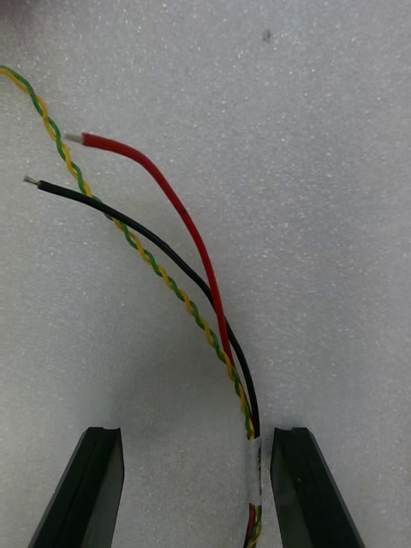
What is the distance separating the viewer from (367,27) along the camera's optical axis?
7.7 cm

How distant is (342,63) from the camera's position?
7.9 cm

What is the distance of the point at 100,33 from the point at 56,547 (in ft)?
0.372

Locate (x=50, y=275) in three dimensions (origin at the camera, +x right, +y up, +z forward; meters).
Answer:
(-0.042, 0.000, 0.096)

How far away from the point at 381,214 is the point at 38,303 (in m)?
0.097

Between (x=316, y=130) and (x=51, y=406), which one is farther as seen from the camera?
(x=51, y=406)

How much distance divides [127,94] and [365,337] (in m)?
0.090

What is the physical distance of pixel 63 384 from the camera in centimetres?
10.3

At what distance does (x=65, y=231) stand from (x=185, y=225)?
33mm

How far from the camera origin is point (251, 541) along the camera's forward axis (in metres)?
0.112

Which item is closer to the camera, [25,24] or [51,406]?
[25,24]

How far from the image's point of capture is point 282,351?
9.6cm

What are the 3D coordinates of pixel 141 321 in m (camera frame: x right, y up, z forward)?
(-0.016, -0.014, 0.097)

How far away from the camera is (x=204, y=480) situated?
0.107m

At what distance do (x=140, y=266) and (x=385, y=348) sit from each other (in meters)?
0.072

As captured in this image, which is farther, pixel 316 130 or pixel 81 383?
pixel 81 383

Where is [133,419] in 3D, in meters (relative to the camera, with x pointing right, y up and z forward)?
(-0.020, -0.045, 0.104)

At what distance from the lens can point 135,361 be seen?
0.100 metres

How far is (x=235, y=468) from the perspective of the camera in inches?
4.16

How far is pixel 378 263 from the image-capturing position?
0.289 ft

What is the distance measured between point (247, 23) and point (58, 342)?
3.86 inches
